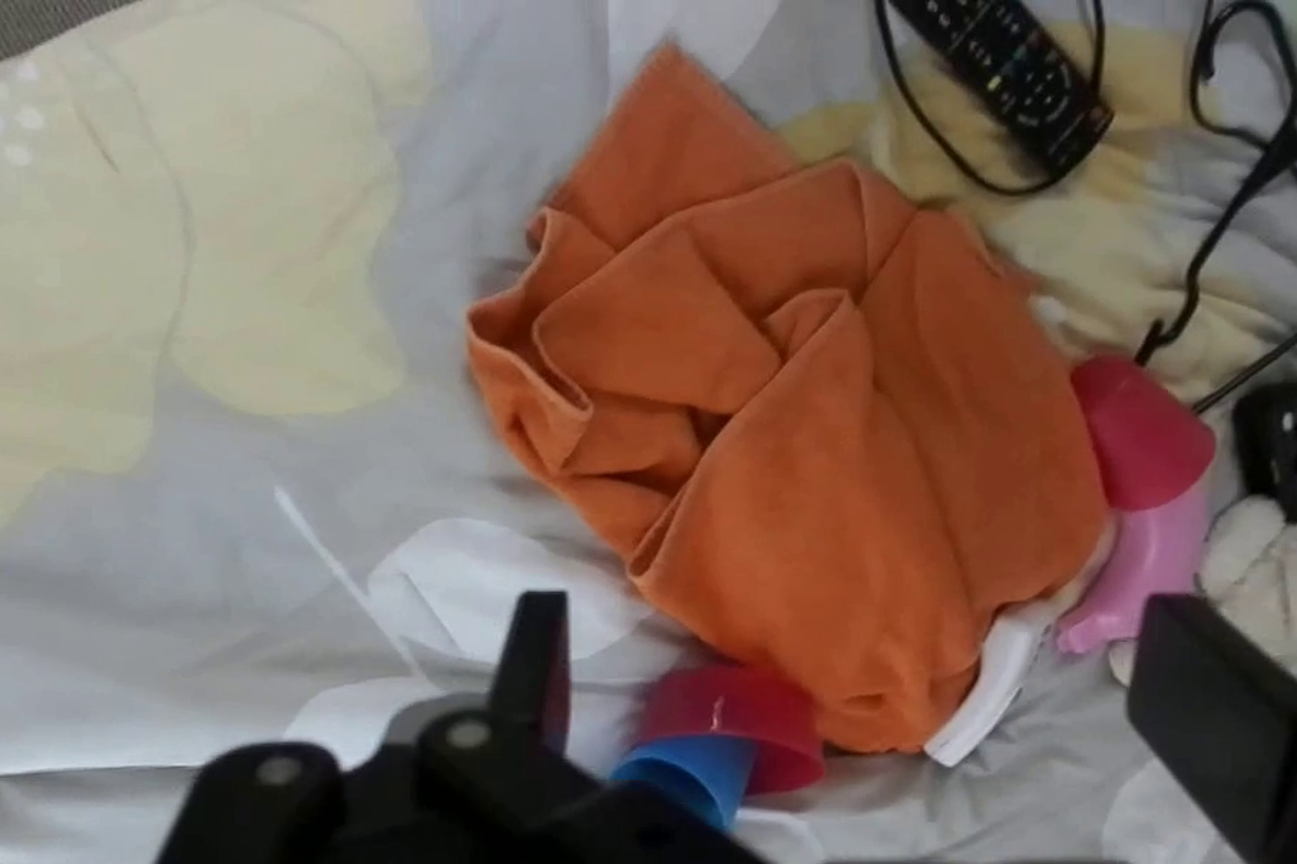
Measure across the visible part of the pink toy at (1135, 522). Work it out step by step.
Actual span ≈ 15.6 cm
Edges: (1129, 638), (1145, 372)
Apparent span = sqrt((1145 - 1129)^2 + (638 - 372)^2) = 266 px
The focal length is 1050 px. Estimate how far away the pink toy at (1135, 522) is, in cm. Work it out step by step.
Depth = focal length * actual span / apparent span = 1050 * 15.6 / 266 = 61.6 cm
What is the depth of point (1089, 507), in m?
0.603
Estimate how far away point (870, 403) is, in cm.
57.7
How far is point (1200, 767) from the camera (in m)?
0.140
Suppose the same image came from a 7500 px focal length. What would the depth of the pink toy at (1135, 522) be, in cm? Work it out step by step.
Depth = focal length * actual span / apparent span = 7500 * 15.6 / 266 = 439.8 cm
